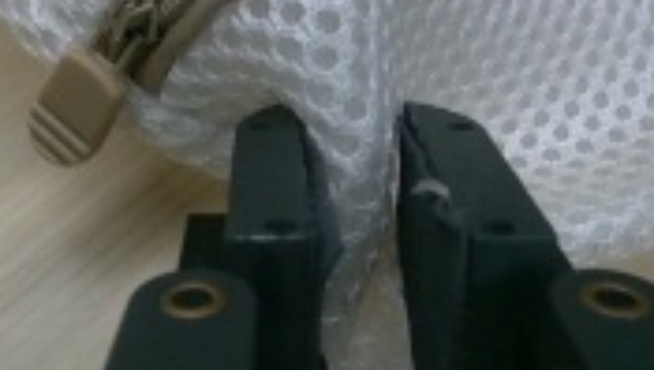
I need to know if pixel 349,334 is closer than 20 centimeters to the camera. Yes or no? yes
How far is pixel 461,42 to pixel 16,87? 7.5 centimeters
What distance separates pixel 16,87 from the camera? 13.6 centimeters
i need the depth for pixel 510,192 8.1 centimeters
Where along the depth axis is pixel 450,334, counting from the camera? 7.7 centimeters
